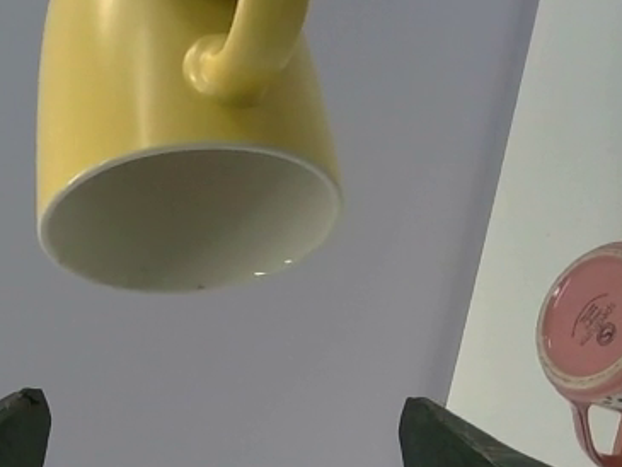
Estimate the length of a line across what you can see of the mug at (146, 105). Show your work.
Real span: about 7.1 cm
Edge pixels: (38, 105), (322, 105)
Apparent span = 322 - 38 = 284 px
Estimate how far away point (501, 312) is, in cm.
62.8
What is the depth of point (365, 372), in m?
0.664
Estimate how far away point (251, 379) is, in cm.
62.7
